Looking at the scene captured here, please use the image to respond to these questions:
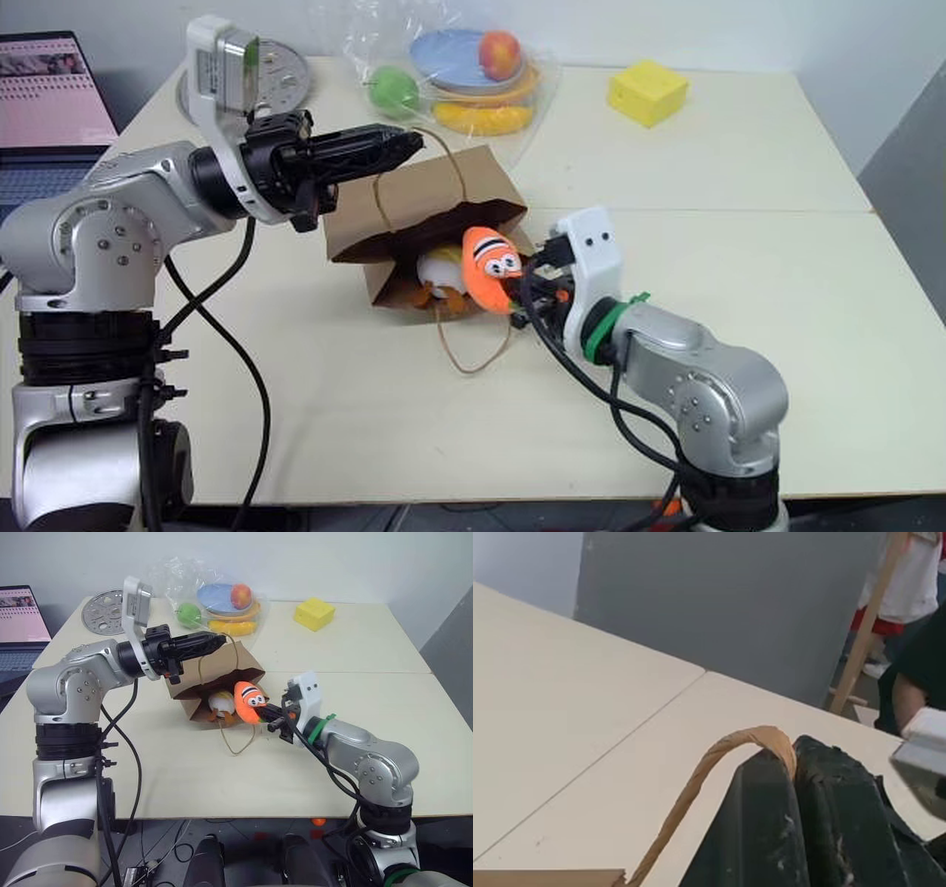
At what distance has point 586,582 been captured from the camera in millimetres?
1010

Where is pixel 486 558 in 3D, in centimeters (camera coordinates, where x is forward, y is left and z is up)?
(81.2, 30.8, 21.0)

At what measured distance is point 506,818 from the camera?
400 mm

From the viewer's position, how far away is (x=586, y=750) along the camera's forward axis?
49.5cm

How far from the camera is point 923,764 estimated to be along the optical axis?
18.4 cm

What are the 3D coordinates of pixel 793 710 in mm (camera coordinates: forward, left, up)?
(690, -103, -2)

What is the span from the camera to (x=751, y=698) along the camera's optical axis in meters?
0.691

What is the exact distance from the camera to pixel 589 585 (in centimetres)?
101.2

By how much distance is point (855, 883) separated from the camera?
6.0 cm

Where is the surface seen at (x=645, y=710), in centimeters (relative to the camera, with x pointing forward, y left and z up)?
(58.9, 6.4, -0.2)

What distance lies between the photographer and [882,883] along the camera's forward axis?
0.196 ft

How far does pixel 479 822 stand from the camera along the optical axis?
391 mm
